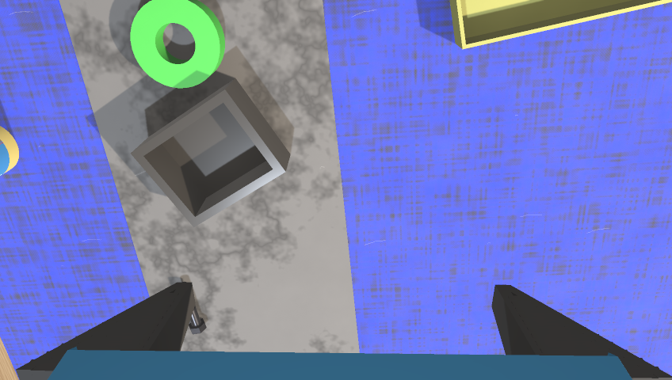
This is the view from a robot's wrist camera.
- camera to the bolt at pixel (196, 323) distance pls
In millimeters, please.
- Roughly 531 millimeters
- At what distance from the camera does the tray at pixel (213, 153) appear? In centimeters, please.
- Roughly 46.2 centimeters
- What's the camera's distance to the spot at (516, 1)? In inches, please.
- Roughly 15.9 inches
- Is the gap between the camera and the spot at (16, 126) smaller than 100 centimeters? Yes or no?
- Yes
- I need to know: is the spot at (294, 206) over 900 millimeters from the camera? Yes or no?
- No
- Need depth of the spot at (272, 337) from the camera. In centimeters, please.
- Roughly 55.2 centimeters
